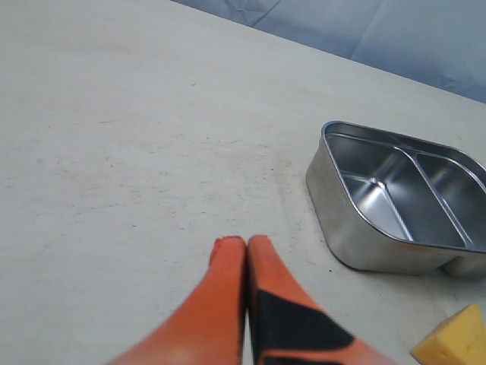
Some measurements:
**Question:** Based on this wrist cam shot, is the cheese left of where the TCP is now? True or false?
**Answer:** False.

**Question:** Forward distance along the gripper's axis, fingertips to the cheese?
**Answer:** About 4.3 inches.

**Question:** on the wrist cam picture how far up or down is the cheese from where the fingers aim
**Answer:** 5.6 inches down.

